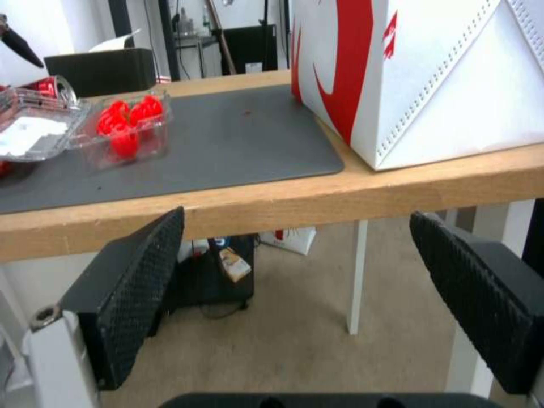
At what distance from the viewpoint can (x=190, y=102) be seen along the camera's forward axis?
519 millimetres

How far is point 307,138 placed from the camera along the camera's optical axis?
0.30 m

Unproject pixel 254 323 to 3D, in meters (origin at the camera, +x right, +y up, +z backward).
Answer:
(-0.085, -0.379, -1.175)

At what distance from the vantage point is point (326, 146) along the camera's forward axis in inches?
10.91

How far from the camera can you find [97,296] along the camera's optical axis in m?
0.07

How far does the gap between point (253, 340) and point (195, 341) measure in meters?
0.24

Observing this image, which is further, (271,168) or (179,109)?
(179,109)

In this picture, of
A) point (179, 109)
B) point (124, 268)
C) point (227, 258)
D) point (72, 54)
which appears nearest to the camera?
point (124, 268)

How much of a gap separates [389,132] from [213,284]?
46.00 inches

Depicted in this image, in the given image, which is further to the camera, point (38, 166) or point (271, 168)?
point (38, 166)

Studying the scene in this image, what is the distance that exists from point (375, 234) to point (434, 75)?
1.47 metres

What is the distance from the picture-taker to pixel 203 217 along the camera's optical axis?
0.21m

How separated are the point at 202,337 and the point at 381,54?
1.13m

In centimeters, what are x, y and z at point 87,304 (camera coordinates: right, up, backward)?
(-4.8, -1.9, -7.0)

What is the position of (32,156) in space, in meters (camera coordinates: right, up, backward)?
(-0.223, 0.034, -0.250)

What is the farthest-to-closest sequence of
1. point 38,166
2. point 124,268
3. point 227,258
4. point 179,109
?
point 227,258 → point 179,109 → point 38,166 → point 124,268

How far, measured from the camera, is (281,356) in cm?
105.9

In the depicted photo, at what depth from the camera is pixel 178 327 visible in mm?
1183

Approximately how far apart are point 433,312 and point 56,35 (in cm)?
149.0

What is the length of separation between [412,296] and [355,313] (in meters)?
0.35

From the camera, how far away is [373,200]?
0.21 meters

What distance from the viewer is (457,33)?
19.3 cm

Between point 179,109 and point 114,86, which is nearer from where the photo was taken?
point 179,109
